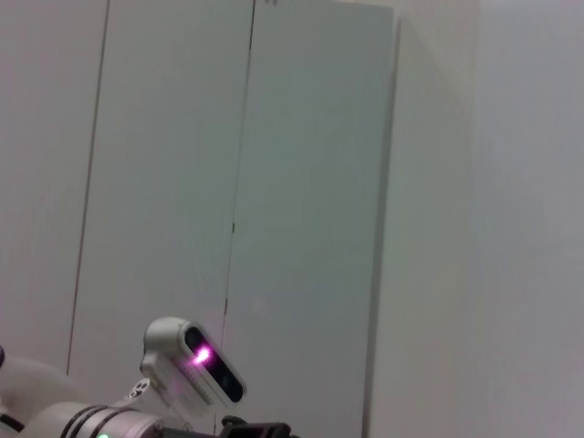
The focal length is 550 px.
does the spot at (x=265, y=355) sit closer to the lens than the spot at (x=446, y=233) does
Yes or no? Answer: no
What's the camera depth reading for the spot at (x=425, y=43) in m? Answer: 1.21 metres
Work out how far the spot at (x=114, y=172) is from the camera's viewpoint. Answer in m. Answer: 1.42 metres
In this picture, how far from the camera is the spot at (x=362, y=57) in m? Answer: 1.44 metres
What's the depth of the spot at (x=330, y=307) in this frame in m? Answer: 1.41 metres
Tell me how far into the scene the spot at (x=321, y=270) sits, measured from the camera. Answer in m. Answer: 1.41 metres
Now find how far the spot at (x=446, y=233) is from the spot at (x=321, y=270). Answer in m. Answer: 0.46 metres
